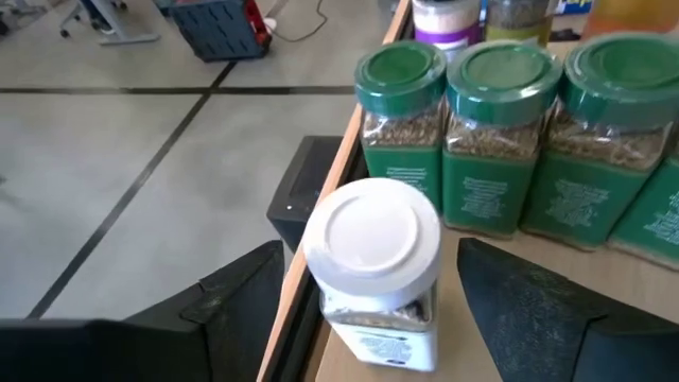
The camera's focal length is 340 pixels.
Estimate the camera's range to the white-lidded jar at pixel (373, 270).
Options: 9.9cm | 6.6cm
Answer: 9.9cm
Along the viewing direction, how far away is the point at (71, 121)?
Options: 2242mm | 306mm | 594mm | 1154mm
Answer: 2242mm
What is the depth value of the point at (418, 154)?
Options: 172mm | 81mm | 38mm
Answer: 172mm
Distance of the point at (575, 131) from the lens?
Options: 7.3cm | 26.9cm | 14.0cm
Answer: 14.0cm
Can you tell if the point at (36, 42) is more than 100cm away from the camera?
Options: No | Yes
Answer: Yes
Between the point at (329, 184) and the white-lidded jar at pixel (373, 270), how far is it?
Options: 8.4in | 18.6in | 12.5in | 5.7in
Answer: 8.4in
